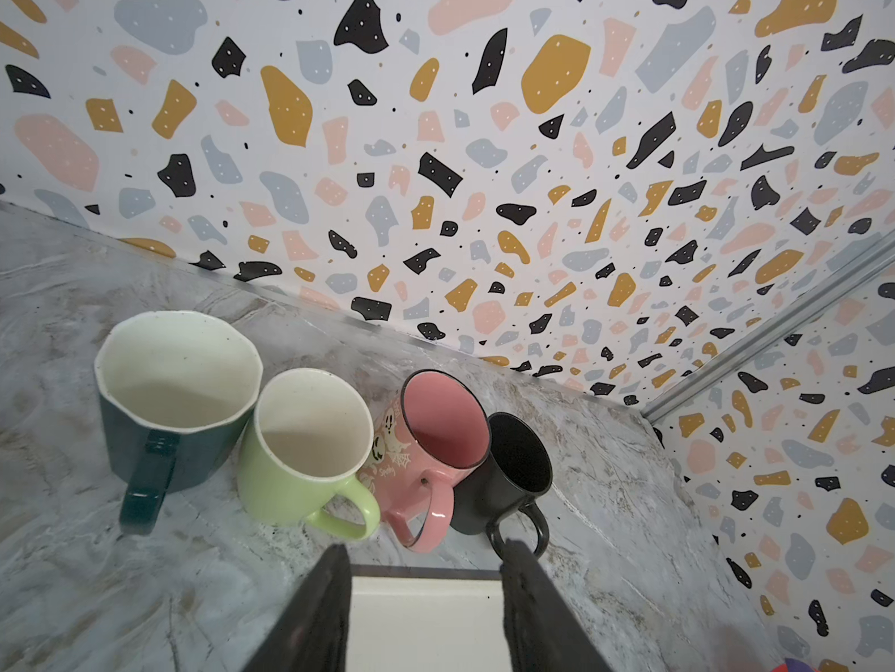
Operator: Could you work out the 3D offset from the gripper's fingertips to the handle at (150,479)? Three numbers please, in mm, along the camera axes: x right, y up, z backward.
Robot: (-142, -11, -101)
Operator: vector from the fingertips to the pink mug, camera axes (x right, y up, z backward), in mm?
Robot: (5, -5, -262)
